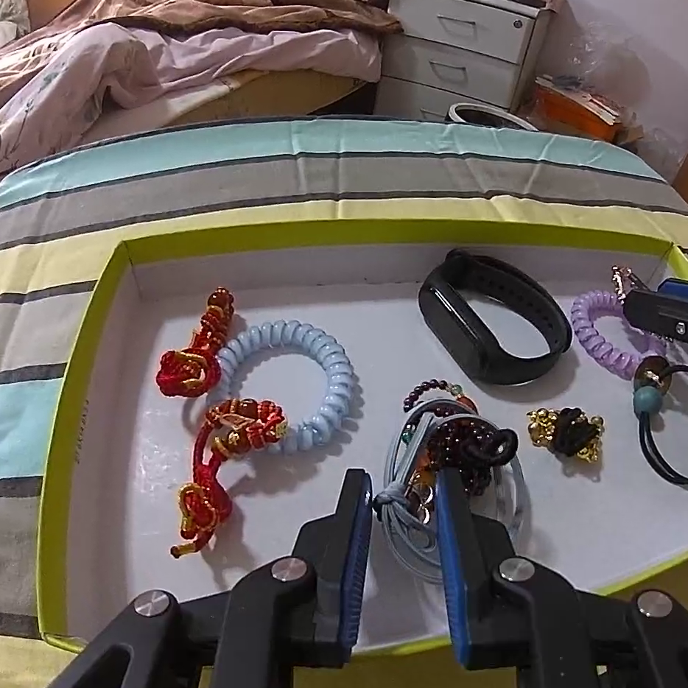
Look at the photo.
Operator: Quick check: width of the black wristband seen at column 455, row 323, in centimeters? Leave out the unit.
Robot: 6.2
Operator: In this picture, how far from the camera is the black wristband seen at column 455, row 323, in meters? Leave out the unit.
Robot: 0.170
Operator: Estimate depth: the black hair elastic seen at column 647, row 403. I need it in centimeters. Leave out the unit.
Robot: 16.9
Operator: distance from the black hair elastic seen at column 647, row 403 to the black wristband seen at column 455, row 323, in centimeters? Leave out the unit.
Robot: 8.7
